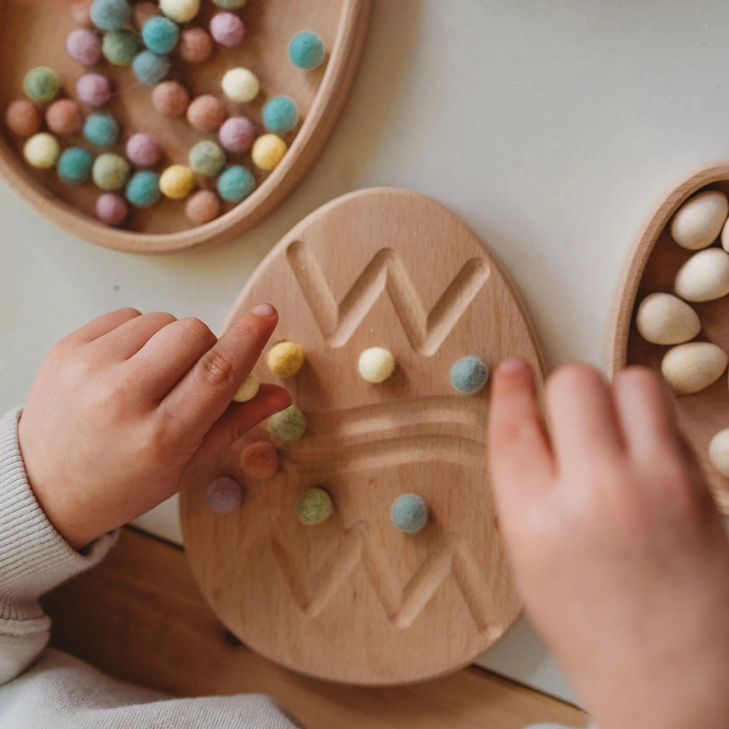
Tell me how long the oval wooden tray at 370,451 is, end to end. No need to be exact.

20 cm

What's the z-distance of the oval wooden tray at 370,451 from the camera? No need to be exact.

39 cm

